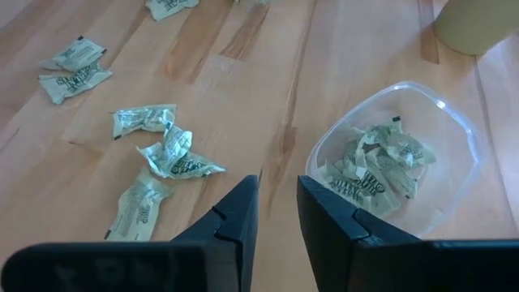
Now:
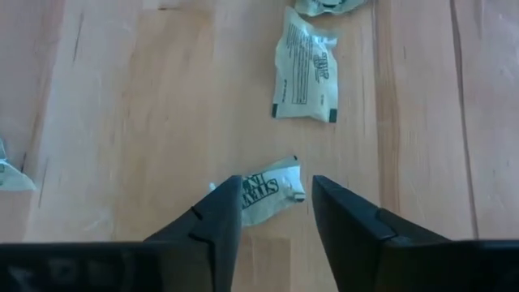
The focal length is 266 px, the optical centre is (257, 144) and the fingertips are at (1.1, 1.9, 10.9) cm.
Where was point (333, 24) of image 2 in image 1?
[176, 184]
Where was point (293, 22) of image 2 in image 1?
[141, 179]
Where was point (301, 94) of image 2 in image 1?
[125, 229]
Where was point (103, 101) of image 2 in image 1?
out of view
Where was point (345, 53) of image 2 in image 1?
[174, 206]
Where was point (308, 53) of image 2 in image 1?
[137, 203]
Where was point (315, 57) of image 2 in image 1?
[141, 207]
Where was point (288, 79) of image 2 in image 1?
[123, 216]
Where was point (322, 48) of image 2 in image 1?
[148, 202]
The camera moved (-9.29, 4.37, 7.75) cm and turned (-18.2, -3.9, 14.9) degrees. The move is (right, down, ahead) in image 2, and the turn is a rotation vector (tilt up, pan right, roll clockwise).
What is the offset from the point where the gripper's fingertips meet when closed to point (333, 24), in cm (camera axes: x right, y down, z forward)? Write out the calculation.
Match in image 1: (176, 184)
Lens distortion: small
Corrected for the turn = (176, 184) rotated by (18.2, 3.9, -14.9) degrees = (198, 117)
Shift in x = 198 - 333 = -135 px
Pixels from centre = 198 - 257 = -59 px
Depth = (focal length * move right - pixels from centre * move ahead) / shift = (266 * (-9.29) - (-59) * 7.75) / (-135) = (-2471.14 - (-457.25)) / (-135) = -2013.89 / (-135) = 14.9 cm
Right of the camera = (x - centre x) * depth / focal length = (333 - 257) * 14.9 / 266 = 4.3 cm
Down from the camera = (y - centre y) * depth / focal length = (24 - 144) * 14.9 / 266 = -6.7 cm
Offset = (right, down, depth) - fingertips = (4.3, -6.7, 14.9) - (1.1, 1.9, 10.9) = (3.2, -8.6, 4.0) cm
Is that point where the fingertips would close? no
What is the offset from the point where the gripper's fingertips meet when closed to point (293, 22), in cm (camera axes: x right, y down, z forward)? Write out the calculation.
Match in image 1: (141, 179)
Lens distortion: small
Corrected for the turn = (141, 179) rotated by (18.2, 3.9, -14.9) degrees = (164, 121)
Shift in x = 164 - 293 = -129 px
Pixels from centre = 164 - 257 = -93 px
Depth = (focal length * move right - pixels from centre * move ahead) / shift = (266 * (-9.29) - (-93) * 7.75) / (-129) = (-2471.14 - (-720.75)) / (-129) = -1750.39 / (-129) = 13.6 cm
Right of the camera = (x - centre x) * depth / focal length = (293 - 257) * 13.6 / 266 = 1.8 cm
Down from the camera = (y - centre y) * depth / focal length = (22 - 144) * 13.6 / 266 = -6.2 cm
Offset = (right, down, depth) - fingertips = (1.8, -6.2, 13.6) - (1.1, 1.9, 10.9) = (0.7, -8.1, 2.7) cm
Is that point where the fingertips would close? no
